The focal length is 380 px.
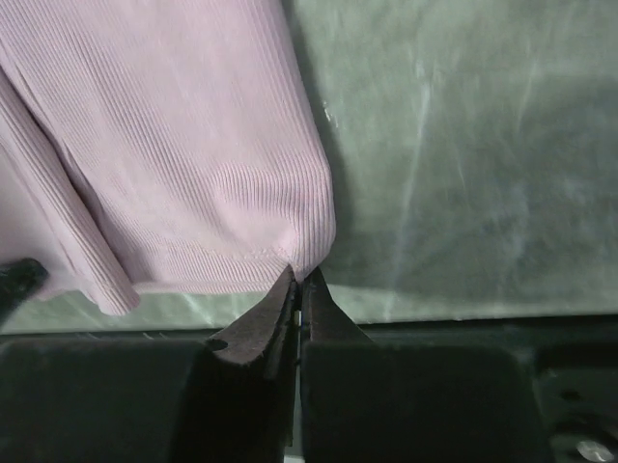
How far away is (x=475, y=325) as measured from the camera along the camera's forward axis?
0.142 m

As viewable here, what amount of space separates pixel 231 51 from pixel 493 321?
0.413 ft

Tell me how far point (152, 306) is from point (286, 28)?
16.0 cm

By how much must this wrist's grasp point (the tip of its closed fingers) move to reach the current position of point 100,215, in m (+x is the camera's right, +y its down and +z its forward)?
(-0.088, -0.025, 0.015)

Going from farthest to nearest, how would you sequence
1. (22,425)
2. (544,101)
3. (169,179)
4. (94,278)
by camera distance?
1. (94,278)
2. (169,179)
3. (544,101)
4. (22,425)

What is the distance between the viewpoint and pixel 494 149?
10.3 centimetres

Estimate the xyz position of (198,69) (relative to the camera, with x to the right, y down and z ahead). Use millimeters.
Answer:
(-35, -47, 112)

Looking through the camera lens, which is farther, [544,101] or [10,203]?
[10,203]

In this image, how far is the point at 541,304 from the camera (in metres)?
0.128

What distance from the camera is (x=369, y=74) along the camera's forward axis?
0.101 meters

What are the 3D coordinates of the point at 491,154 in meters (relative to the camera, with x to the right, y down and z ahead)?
(0.048, -0.021, 0.104)

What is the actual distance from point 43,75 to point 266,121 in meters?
0.083

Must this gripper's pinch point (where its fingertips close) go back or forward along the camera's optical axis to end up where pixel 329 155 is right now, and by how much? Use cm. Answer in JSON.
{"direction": "back", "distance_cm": 3.0}

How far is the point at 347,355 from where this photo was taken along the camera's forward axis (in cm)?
3.3

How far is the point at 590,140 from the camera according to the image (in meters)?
0.095

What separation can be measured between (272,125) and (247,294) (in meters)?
0.084

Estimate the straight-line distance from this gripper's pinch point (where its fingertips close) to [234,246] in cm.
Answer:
2.9

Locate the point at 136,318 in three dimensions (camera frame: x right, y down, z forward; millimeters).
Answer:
(-102, 51, 214)

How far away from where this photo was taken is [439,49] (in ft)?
0.305

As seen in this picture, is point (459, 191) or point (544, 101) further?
point (459, 191)

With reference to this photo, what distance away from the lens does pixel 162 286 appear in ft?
0.598

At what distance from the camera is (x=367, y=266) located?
141 mm

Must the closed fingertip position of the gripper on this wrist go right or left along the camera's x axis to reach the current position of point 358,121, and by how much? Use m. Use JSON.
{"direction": "right", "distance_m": 0.018}

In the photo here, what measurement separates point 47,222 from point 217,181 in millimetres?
97

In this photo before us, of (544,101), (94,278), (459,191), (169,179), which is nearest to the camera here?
(544,101)

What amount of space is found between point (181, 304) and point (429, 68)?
15.8 centimetres
